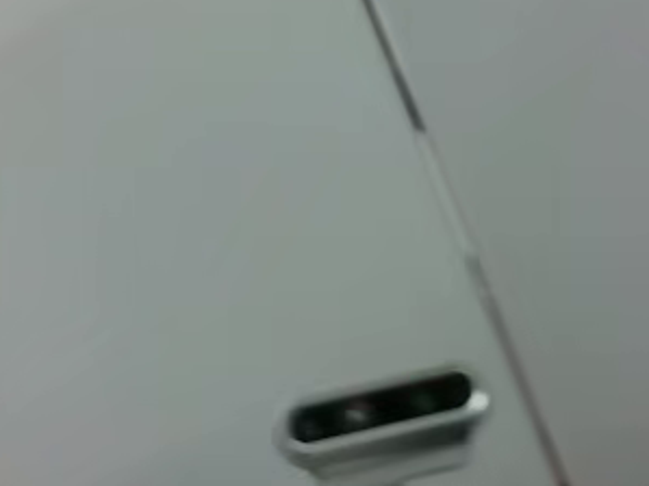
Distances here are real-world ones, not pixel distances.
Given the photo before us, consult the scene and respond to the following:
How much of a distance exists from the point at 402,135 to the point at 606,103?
132 millimetres

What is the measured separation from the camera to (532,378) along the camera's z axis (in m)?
0.83

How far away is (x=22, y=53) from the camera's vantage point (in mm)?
824

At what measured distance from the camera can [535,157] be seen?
83.4cm

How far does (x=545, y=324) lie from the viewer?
2.732ft

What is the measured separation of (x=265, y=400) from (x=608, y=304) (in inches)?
8.92

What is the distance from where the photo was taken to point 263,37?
32.64 inches

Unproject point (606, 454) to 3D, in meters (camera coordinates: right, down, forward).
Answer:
(0.180, 0.135, 0.831)

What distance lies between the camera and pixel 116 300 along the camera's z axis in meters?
0.82

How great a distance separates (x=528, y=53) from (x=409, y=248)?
0.478 ft

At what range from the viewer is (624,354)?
2.735 feet

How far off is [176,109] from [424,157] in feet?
0.52

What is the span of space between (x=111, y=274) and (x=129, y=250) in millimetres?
18

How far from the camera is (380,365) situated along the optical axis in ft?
2.71

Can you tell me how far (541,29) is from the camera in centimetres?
83.6

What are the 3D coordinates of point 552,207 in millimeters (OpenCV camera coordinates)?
(145, -23, 834)

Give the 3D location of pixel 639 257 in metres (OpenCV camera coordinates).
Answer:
(0.201, 0.009, 0.836)

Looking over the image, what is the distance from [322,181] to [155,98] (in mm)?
116
